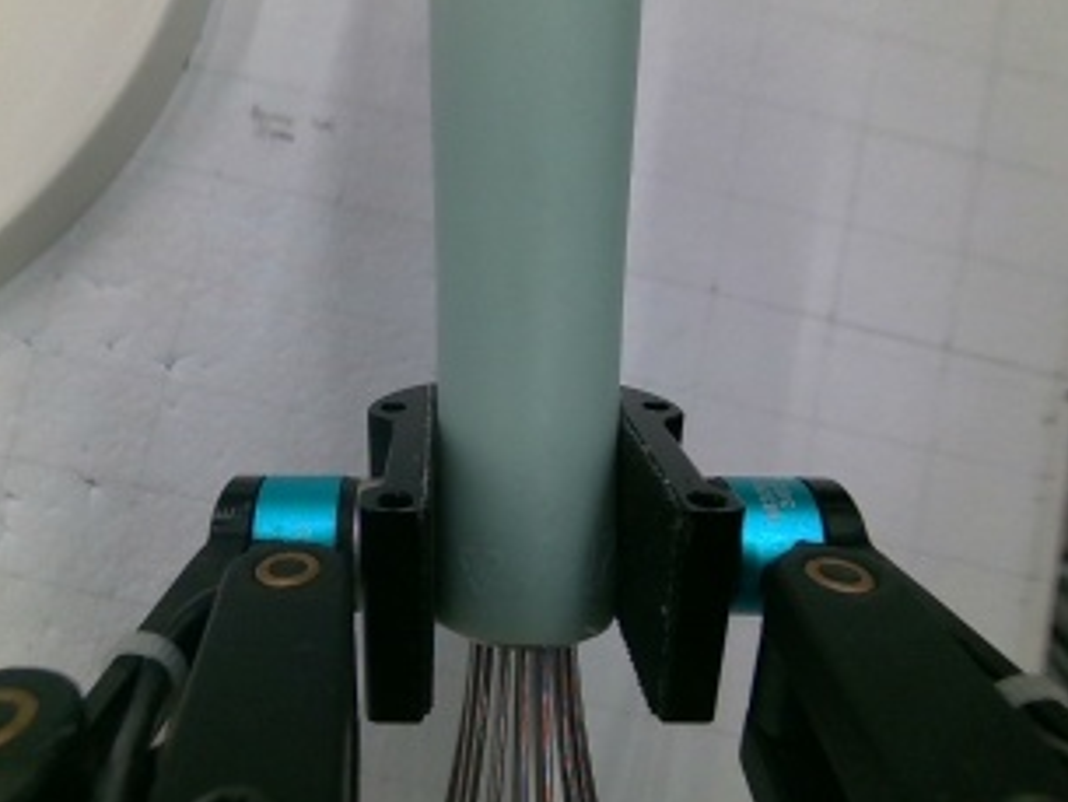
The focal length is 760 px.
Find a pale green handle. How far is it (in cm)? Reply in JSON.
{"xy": [534, 50], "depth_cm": 7.0}
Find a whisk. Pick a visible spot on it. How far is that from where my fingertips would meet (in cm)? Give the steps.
Where the fingertips would meet: pixel (510, 463), depth ≈ 11.4 cm
Whisk: pixel (519, 772), depth ≈ 9.0 cm
Ahead = object depth - fingertip depth = 9.0 - 11.4 = -2.4 cm
Right of the fingertips ≈ -0.1 cm
Down from the fingertips ≈ 3.5 cm
Total distance = sqrt(ahead^2 + right^2 + down^2) = sqrt((-2.4)^2 + (-0.1)^2 + 3.5^2) = 4.2 cm
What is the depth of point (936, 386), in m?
0.14
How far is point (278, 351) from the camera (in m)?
0.14
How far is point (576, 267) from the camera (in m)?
0.07
